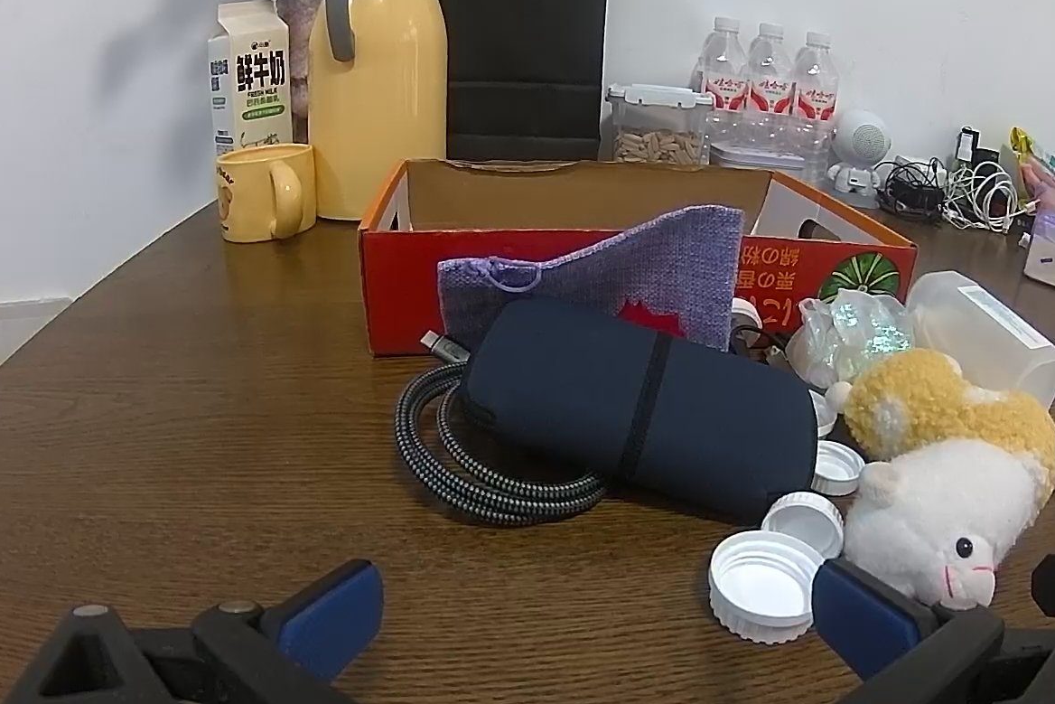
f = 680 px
Direction check: does moving the plush toy to the dark pouch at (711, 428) mean going left or right in the image? Return JSON. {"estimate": "left"}
Okay, so there's the purple cloth at (666, 274). Is the plush toy closer to the camera than that, or farther? Return JSON. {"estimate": "closer"}
Horizontally in the photo, is the path from the orange box at (807, 245) to the plush toy to the right or to the left? Return JSON. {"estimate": "right"}
Would carrying the orange box at (807, 245) to the plush toy move it farther from the camera or closer to the camera? Return JSON. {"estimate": "closer"}
If the robot picked up the plush toy, which way would it have to carry it in the image to reach the orange box at (807, 245), down or up? Return JSON. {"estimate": "up"}
left or right: which way does the plush toy go to reach the purple cloth at (666, 274)? Return JSON. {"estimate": "left"}
is the plush toy down or up from the purple cloth at (666, 274) in the frame
Return JSON. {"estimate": "down"}
